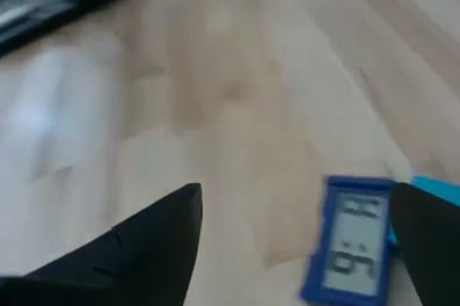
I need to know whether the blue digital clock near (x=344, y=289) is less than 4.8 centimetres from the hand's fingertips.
no
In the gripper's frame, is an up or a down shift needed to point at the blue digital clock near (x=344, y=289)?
down
